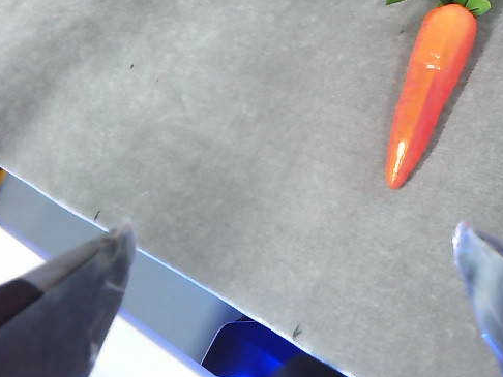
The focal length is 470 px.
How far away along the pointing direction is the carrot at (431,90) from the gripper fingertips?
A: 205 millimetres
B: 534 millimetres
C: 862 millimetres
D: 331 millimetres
A
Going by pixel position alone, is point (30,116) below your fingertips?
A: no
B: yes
A
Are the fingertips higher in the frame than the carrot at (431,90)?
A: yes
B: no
B
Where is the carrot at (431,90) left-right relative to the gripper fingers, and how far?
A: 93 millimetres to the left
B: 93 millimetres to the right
B
